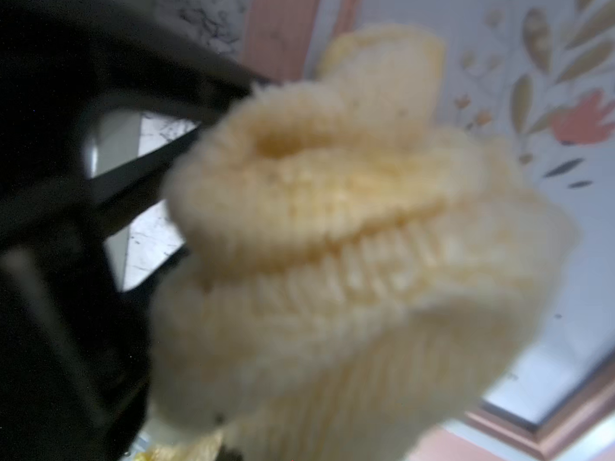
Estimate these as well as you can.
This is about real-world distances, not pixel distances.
Between the spot at 584,12 and the spot at 559,0, the distance is 0.006 m.
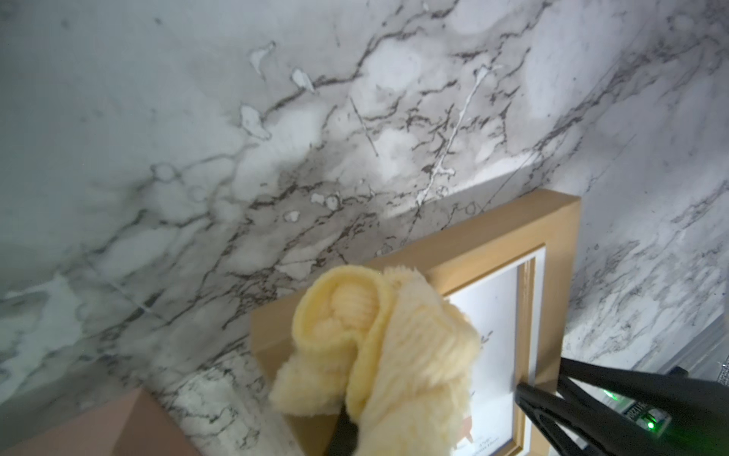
Between the spot at 352,125 and the spot at 228,393, the distance is 0.087 m.
